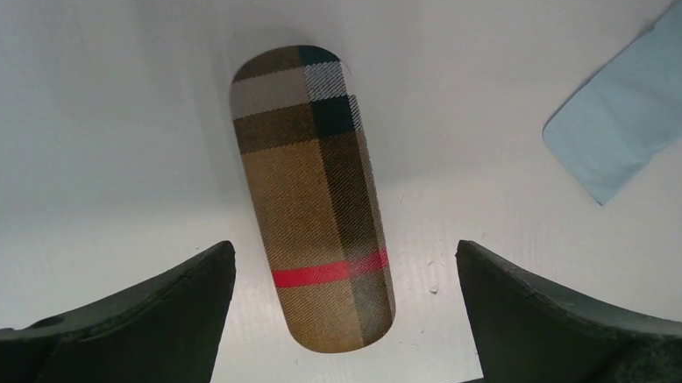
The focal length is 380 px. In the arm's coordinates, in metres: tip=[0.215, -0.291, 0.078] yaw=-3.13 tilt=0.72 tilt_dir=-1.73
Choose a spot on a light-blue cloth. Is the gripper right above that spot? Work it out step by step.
Light-blue cloth: at (649, 98)
Spot straight below the gripper: (336, 231)
Offset right in the picture ≈ 0.198 m
Offset up in the picture ≈ 0.068 m
Picture right, in the arm's axes = (cos(yaw), sin(yaw)) = (cos(-3.13), sin(-3.13)) = (-1.000, -0.012)
Picture up, in the arm's axes = (-sin(yaw), cos(yaw)) = (0.012, -1.000)
Move = offset right × picture right + offset up × picture up = 0.198 × (-1.000, -0.012) + 0.068 × (0.012, -1.000) = (-0.197, -0.070) m
Goal = tip + move = (0.215, -0.291) + (-0.197, -0.070) = (0.018, -0.361) m
Distance to move = √((-0.197)² + (-0.070)²) = 0.209 m
Lined up (within 0.02 m)? 0.209 ≥ 0.02, so no
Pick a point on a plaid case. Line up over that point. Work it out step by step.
Plaid case: at (292, 99)
Spot straight below the gripper: (336, 231)
Offset right in the picture ≈ -0.019 m
Offset up in the picture ≈ 0.061 m
Picture right, in the arm's axes = (cos(yaw), sin(yaw)) = (cos(-3.13), sin(-3.13)) = (-1.000, -0.012)
Picture up, in the arm's axes = (-sin(yaw), cos(yaw)) = (0.012, -1.000)
Move = offset right × picture right + offset up × picture up = -0.019 × (-1.000, -0.012) + 0.061 × (0.012, -1.000) = (0.020, -0.061) m
Goal = tip + move = (0.215, -0.291) + (0.020, -0.061) = (0.235, -0.352) m
Distance to move = √(0.020² + (-0.061)²) = 0.064 m
Already lined up (within 0.02 m)? 0.064 ≥ 0.02, so no
